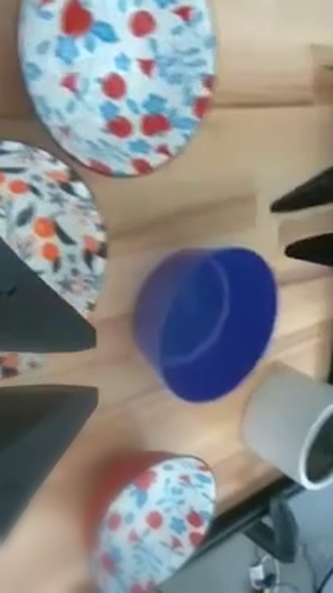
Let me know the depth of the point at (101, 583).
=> Roughly 38 cm
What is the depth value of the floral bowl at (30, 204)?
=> Roughly 30 cm
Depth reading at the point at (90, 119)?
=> Roughly 31 cm
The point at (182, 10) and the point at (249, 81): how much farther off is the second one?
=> Roughly 10 cm
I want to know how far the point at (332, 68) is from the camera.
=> Roughly 45 cm
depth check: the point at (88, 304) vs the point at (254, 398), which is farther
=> The point at (254, 398)
